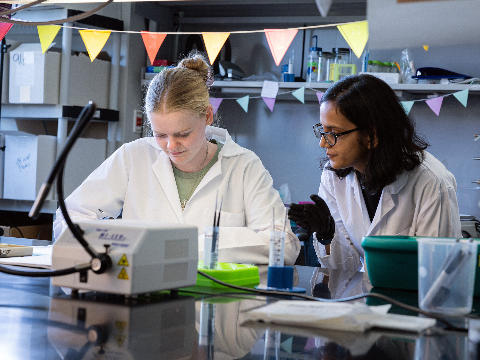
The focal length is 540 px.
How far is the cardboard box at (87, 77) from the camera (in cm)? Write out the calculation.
Edge pixels: (82, 52), (82, 106)
Physical size ≈ 34.1 cm
Size in pixels = 106 - 52 = 54 px
Depth = focal length · physical size / size in pixels = 540 · 34.1 / 54 = 341.0 cm
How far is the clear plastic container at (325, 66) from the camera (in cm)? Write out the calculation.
Edge pixels: (326, 51), (322, 82)
Physical size ≈ 19.5 cm
Size in pixels = √((326 - 322)² + (82 - 51)²) = 31 px
Depth = focal length · physical size / size in pixels = 540 · 19.5 / 31 = 339.7 cm
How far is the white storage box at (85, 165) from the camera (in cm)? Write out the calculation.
Edge pixels: (63, 182), (106, 140)
Physical size ≈ 37.7 cm
Size in pixels = √((106 - 63)² + (182 - 140)²) = 60 px
Depth = focal length · physical size / size in pixels = 540 · 37.7 / 60 = 339.3 cm
